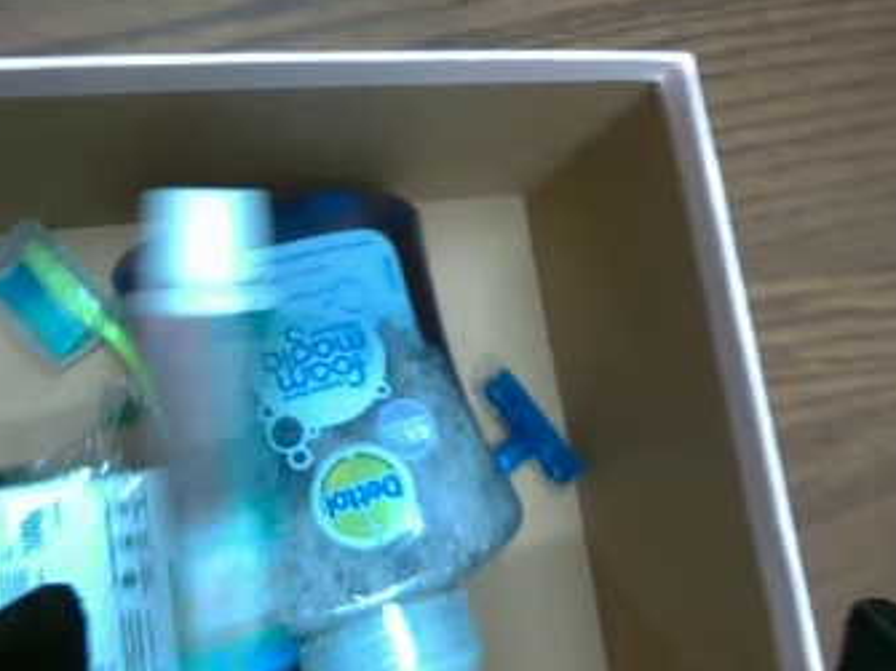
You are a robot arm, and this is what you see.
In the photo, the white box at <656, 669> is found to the right of the gripper.
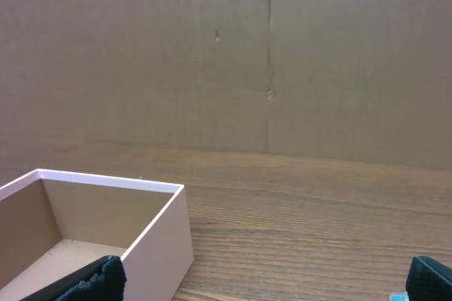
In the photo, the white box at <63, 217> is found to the left of the gripper.
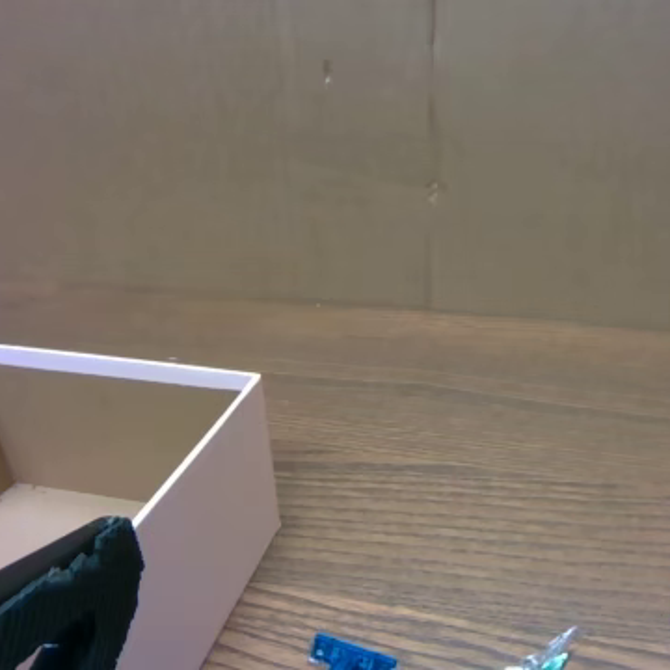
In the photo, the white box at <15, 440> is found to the left of the gripper.
